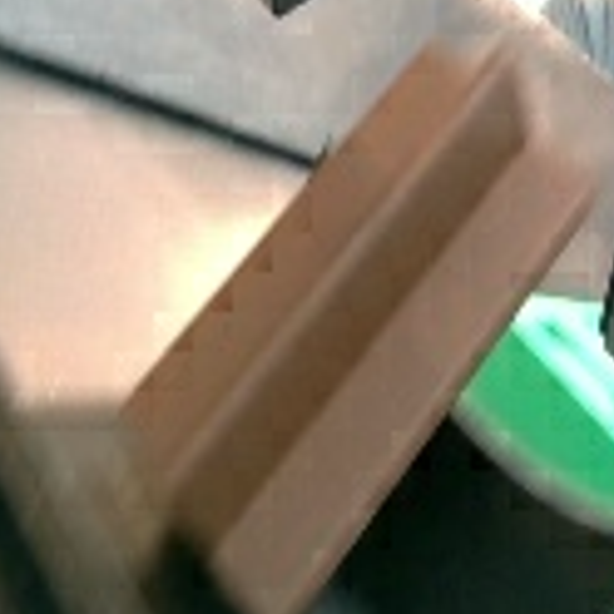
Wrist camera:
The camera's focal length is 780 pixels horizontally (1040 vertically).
What's the camera depth reading for pixel (200,324) in cm? A rough figure will do. 17 cm
How far off is pixel (86,121) from whoever took this picture in cm? A rough figure will do. 35 cm
the depth at pixel (601,606) in cm? A rough figure will do. 17 cm
How far into the scene is pixel (294,586), counting from the camera in cm? A rough figure will do. 15 cm
For the log: distance between pixel (304,195) and pixel (200,324) in cm? A rough figure will do. 3 cm
